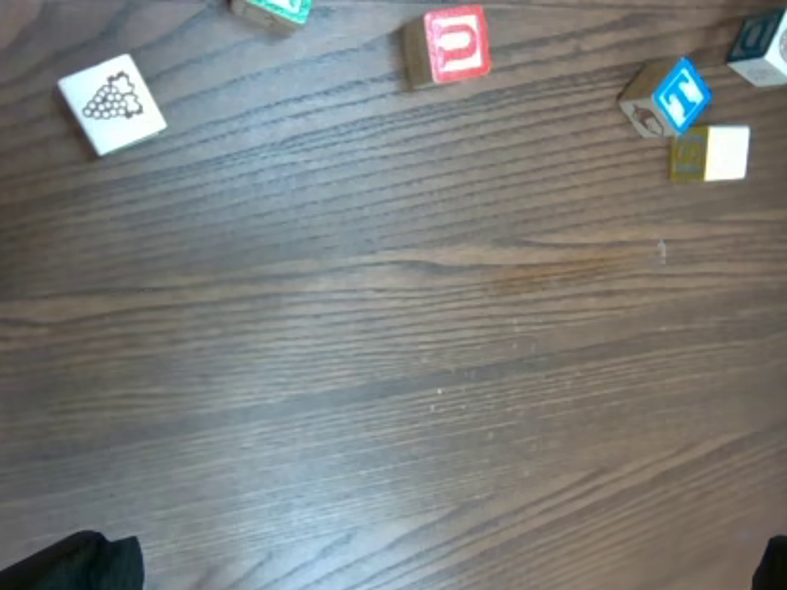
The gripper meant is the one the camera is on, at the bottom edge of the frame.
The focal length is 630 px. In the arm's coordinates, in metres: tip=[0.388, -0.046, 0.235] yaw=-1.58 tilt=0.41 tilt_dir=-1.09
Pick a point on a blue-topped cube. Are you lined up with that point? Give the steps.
Blue-topped cube: at (664, 99)
Where the gripper would land: (243, 294)
Offset right in the image ≈ 0.223 m
Offset up in the image ≈ 0.100 m
Image right, in the arm's axes = (cos(yaw), sin(yaw)) = (cos(-1.58), sin(-1.58)) = (-0.009, -1.000)
Image up, in the arm's axes = (-sin(yaw), cos(yaw)) = (1.000, -0.009)
Move = offset right × image right + offset up × image up = 0.223 × (-0.009, -1.000) + 0.100 × (1.000, -0.009) = (0.098, -0.224) m
Goal = tip + move = (0.388, -0.046) + (0.098, -0.224) = (0.486, -0.270) m
Distance to move = √(0.098² + (-0.224)²) = 0.244 m
Lined up (within 0.02 m)? 0.244 ≥ 0.02, so no
